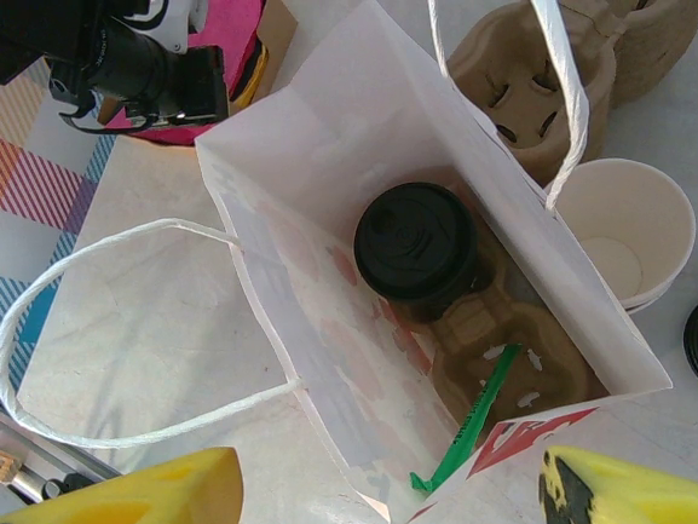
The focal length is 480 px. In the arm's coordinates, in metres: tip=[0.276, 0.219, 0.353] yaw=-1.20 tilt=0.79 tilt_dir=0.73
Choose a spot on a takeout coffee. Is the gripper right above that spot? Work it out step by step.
Takeout coffee: at (414, 242)
Where the gripper would land: (487, 444)
Offset right in the image: about -0.051 m
Offset up in the image: about 0.127 m
Image right, in the arm's axes = (cos(yaw), sin(yaw)) = (cos(-1.20), sin(-1.20)) = (0.362, -0.932)
Image up, in the arm's axes = (-sin(yaw), cos(yaw)) = (0.932, 0.362)
Move = offset right * image right + offset up * image up = -0.051 * (0.362, -0.932) + 0.127 * (0.932, 0.362) = (0.100, 0.094) m
New position = tip + move = (0.276, 0.219) + (0.100, 0.094) = (0.376, 0.313) m
Distance to move = sqrt(0.100^2 + 0.094^2) = 0.137 m
Lined up (within 0.02 m)? 0.137 >= 0.02, so no
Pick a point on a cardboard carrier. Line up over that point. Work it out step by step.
Cardboard carrier: at (557, 344)
Where the gripper would land: (487, 444)
Offset right in the image: about 0.034 m
Offset up in the image: about 0.067 m
Image right, in the arm's axes = (cos(yaw), sin(yaw)) = (cos(-1.20), sin(-1.20)) = (0.362, -0.932)
Image up, in the arm's axes = (-sin(yaw), cos(yaw)) = (0.932, 0.362)
Move = offset right * image right + offset up * image up = 0.034 * (0.362, -0.932) + 0.067 * (0.932, 0.362) = (0.075, -0.007) m
New position = tip + move = (0.276, 0.219) + (0.075, -0.007) = (0.351, 0.212) m
Distance to move = sqrt(0.075^2 + (-0.007)^2) = 0.075 m
Lined up before the move (within 0.02 m)? 0.075 >= 0.02, so no
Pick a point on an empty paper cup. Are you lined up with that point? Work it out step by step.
Empty paper cup: at (629, 231)
Where the gripper would land: (487, 444)
Offset right in the image: about 0.090 m
Offset up in the image: about 0.137 m
Image right, in the arm's axes = (cos(yaw), sin(yaw)) = (cos(-1.20), sin(-1.20)) = (0.362, -0.932)
Image up, in the arm's axes = (-sin(yaw), cos(yaw)) = (0.932, 0.362)
Move = offset right * image right + offset up * image up = 0.090 * (0.362, -0.932) + 0.137 * (0.932, 0.362) = (0.160, -0.034) m
New position = tip + move = (0.276, 0.219) + (0.160, -0.034) = (0.436, 0.185) m
Distance to move = sqrt(0.160^2 + (-0.034)^2) = 0.164 m
Lined up (within 0.02 m)? 0.164 >= 0.02, so no
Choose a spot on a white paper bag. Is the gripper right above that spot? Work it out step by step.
White paper bag: at (304, 315)
Where the gripper would land: (487, 444)
Offset right in the image: about -0.087 m
Offset up in the image: about 0.063 m
Image right, in the arm's axes = (cos(yaw), sin(yaw)) = (cos(-1.20), sin(-1.20)) = (0.362, -0.932)
Image up, in the arm's axes = (-sin(yaw), cos(yaw)) = (0.932, 0.362)
Move = offset right * image right + offset up * image up = -0.087 * (0.362, -0.932) + 0.063 * (0.932, 0.362) = (0.027, 0.104) m
New position = tip + move = (0.276, 0.219) + (0.027, 0.104) = (0.303, 0.323) m
Distance to move = sqrt(0.027^2 + 0.104^2) = 0.107 m
Lined up (within 0.02 m)? 0.107 >= 0.02, so no
